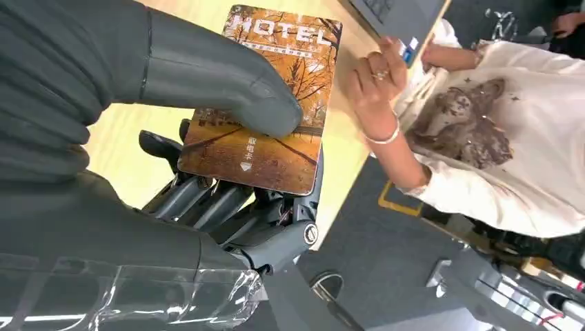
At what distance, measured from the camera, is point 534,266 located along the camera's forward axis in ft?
5.53

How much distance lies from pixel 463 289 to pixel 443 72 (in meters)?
2.77

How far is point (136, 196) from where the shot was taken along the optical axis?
33.0cm

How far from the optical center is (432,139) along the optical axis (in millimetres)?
759

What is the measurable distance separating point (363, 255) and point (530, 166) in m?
1.62

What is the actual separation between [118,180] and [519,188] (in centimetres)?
72.5

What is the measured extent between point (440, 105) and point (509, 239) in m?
1.51

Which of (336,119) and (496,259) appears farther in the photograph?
(496,259)

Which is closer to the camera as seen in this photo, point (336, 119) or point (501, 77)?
point (336, 119)

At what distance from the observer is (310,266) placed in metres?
1.79

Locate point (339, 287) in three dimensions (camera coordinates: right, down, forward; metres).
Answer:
(0.324, 0.829, 2.064)

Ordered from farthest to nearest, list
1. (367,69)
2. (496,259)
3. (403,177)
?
(496,259), (403,177), (367,69)

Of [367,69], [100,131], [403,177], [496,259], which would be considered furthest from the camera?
[496,259]

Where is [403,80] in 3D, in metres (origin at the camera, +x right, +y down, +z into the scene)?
(0.142, -0.113, 0.383)

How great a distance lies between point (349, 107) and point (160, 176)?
302mm

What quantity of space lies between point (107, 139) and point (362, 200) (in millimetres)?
1693

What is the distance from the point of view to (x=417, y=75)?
71.0cm

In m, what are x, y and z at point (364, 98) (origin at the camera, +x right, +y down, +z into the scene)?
(0.099, -0.096, 0.413)

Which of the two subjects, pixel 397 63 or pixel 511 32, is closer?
pixel 397 63

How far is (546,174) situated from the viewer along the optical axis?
595mm

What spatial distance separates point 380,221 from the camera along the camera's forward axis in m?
2.08

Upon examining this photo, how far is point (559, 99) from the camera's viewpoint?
612 millimetres

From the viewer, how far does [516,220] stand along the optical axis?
606 millimetres
